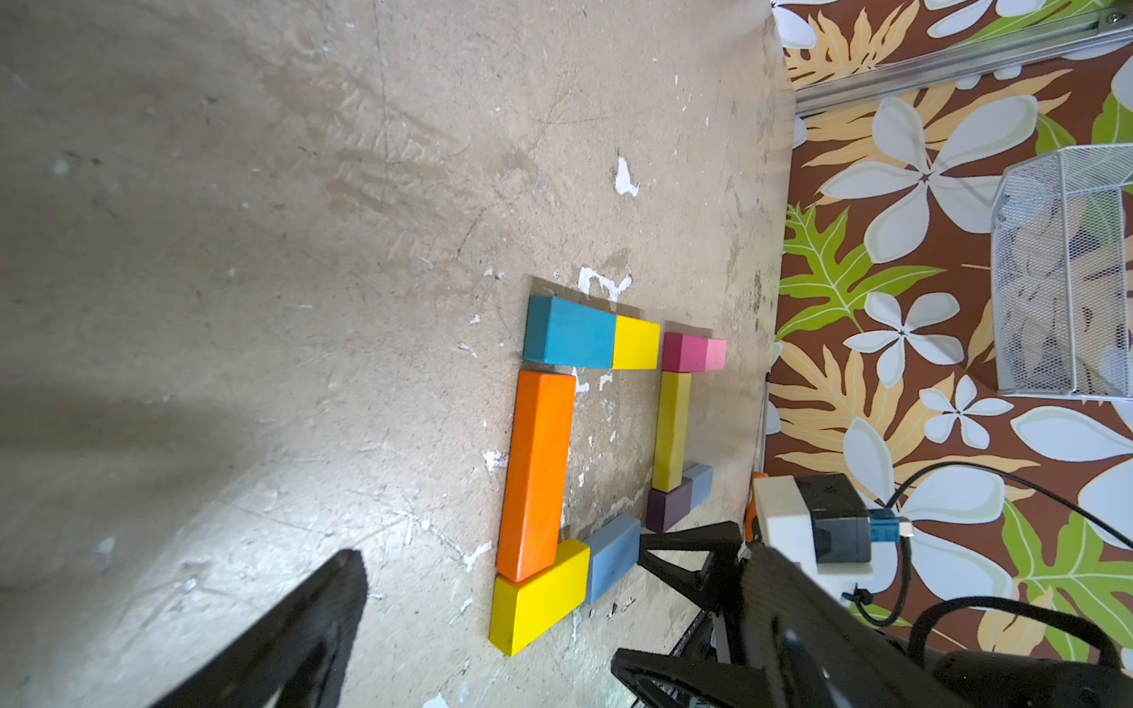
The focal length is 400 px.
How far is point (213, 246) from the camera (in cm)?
9.9
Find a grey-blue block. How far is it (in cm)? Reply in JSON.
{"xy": [568, 337], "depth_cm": 19.4}
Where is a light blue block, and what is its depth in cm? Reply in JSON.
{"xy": [698, 473], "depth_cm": 37.6}
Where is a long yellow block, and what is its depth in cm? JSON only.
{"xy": [635, 333], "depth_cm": 24.6}
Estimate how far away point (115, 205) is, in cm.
8.6
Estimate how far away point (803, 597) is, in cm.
7.8
